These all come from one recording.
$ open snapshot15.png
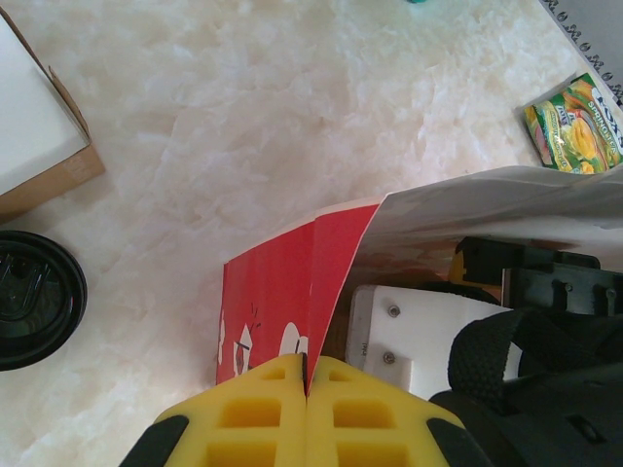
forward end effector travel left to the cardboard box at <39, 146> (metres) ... 0.182
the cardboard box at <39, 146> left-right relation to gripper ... left
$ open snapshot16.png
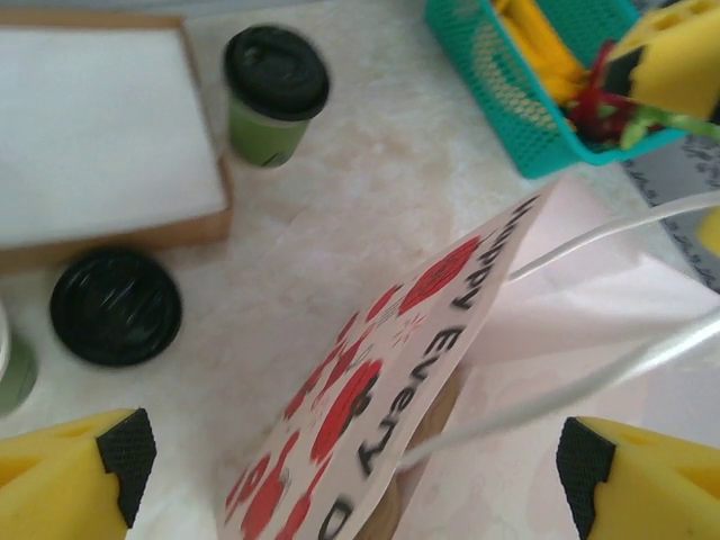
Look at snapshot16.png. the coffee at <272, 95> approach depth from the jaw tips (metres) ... 0.288
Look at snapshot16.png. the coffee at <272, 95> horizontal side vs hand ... left
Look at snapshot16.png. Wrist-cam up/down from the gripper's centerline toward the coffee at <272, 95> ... up
